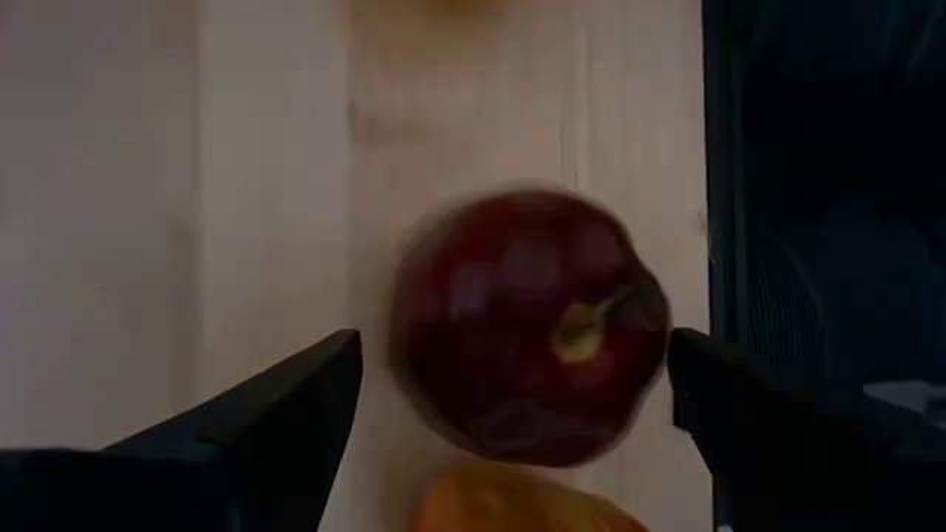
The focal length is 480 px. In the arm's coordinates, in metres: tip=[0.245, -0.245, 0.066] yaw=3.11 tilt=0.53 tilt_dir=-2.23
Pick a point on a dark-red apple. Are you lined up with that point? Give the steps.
Dark-red apple: pixel (526, 321)
Going straight down, the gripper lands at: (520, 354)
Gap right in the image ≈ 0.000 m
Gap up in the image ≈ 0.008 m
Image right, in the arm's axes = (cos(yaw), sin(yaw)) = (cos(3.11), sin(3.11)) = (-1.000, 0.032)
Image up, in the arm's axes = (-sin(yaw), cos(yaw)) = (-0.032, -1.000)
Move = gap right × image right + gap up × image up = 0.000 × (-1.000, 0.032) + 0.008 × (-0.032, -1.000) = (0.000, -0.008) m
Target = tip + move = (0.245, -0.245) + (0.000, -0.008) = (0.245, -0.253) m
Length of the move = √(0.000² + (-0.008)²) = 0.008 m
Lined up (within 0.02 m)? 0.008 < 0.02, so yes
